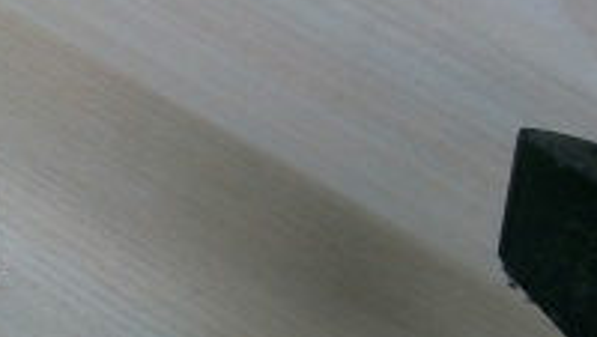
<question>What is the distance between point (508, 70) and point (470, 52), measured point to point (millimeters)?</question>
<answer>9mm</answer>
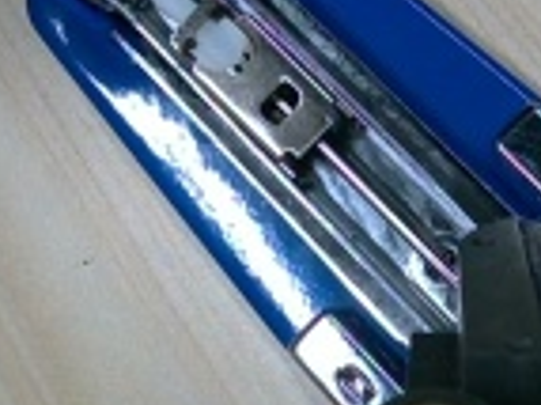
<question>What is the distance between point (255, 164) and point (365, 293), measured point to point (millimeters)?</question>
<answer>30mm</answer>
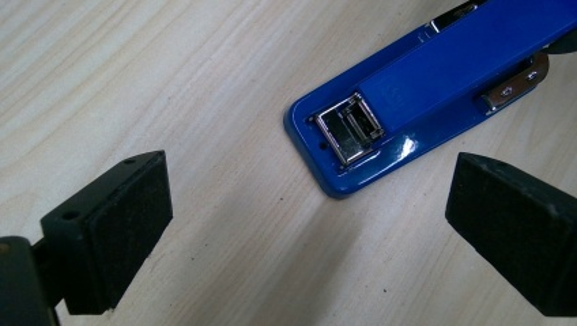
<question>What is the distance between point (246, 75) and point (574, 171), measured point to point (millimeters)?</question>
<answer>176mm</answer>
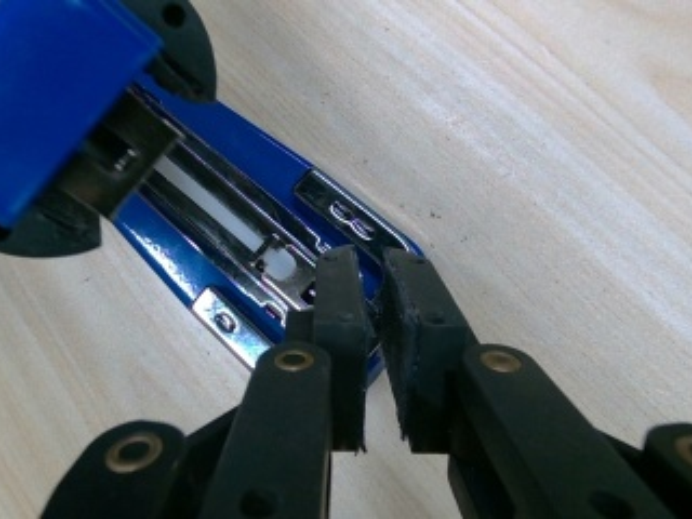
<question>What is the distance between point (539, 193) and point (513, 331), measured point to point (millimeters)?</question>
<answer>41mm</answer>
